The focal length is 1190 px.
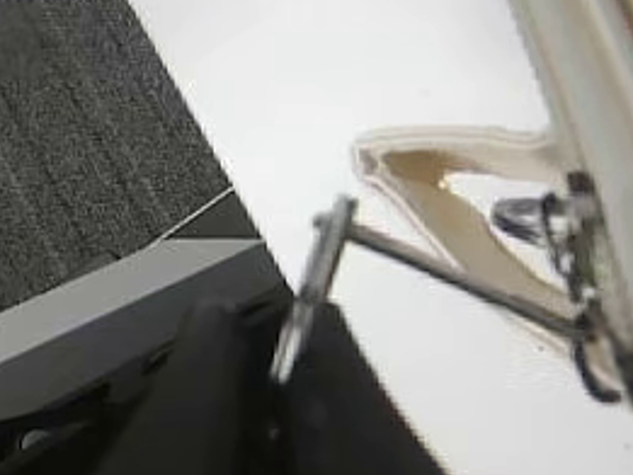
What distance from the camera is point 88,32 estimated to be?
1226mm

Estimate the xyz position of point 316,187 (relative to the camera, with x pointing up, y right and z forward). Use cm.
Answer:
(1.1, 0.0, 27.2)

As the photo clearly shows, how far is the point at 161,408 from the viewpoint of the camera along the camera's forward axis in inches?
3.80

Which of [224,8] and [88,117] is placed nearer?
[224,8]

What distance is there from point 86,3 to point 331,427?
1.19m

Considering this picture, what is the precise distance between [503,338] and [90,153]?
1.01 m

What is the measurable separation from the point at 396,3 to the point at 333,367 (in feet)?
0.57

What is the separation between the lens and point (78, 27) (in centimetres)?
123.0

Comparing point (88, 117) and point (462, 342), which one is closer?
point (462, 342)

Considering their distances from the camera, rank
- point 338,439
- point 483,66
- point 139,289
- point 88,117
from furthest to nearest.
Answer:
point 88,117, point 139,289, point 483,66, point 338,439

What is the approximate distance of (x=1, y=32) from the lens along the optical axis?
1272mm

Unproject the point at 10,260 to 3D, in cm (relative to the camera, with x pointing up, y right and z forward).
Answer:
(-2.4, -32.7, 126.8)

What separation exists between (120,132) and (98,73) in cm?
6.7

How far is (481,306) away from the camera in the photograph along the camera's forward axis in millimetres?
257

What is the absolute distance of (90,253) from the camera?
1.23m

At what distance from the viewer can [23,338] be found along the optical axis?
687 mm

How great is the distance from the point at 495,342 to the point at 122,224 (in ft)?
3.22

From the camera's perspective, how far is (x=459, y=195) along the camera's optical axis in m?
0.26

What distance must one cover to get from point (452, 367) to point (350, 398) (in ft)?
0.55

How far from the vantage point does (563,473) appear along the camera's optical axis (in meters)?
0.25

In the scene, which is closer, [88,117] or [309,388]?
[309,388]

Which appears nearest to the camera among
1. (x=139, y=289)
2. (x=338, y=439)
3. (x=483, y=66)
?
(x=338, y=439)

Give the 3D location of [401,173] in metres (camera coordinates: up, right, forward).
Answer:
(0.014, 0.019, 0.262)
